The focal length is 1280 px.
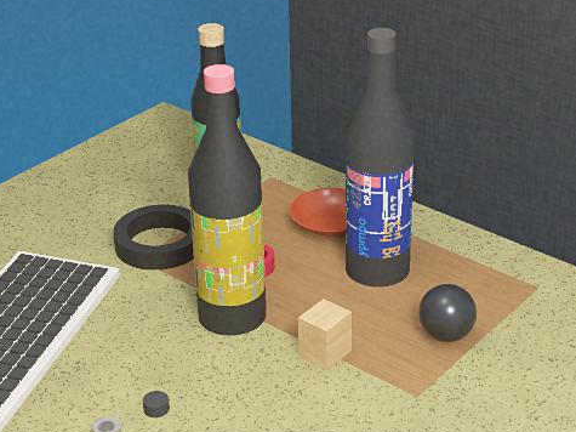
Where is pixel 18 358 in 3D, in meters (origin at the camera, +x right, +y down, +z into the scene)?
(-0.281, 0.149, 1.356)

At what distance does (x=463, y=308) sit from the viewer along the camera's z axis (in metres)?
1.348

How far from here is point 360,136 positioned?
1.381 m

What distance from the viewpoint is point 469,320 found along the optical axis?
1.354 meters

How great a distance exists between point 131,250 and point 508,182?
65.6 centimetres

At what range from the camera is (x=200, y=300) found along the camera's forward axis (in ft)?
4.594

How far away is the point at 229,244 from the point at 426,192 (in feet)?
2.443

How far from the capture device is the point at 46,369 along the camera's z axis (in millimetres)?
1357

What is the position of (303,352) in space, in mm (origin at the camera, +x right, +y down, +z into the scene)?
(17, 145, 1360)

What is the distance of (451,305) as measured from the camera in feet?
4.417

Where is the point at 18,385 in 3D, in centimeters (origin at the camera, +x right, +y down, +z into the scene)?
(-27.4, 17.2, 132.2)

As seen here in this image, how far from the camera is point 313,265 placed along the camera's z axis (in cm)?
151.5

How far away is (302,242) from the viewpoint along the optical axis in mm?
1557

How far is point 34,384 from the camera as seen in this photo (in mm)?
1336

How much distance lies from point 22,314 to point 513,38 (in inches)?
31.36
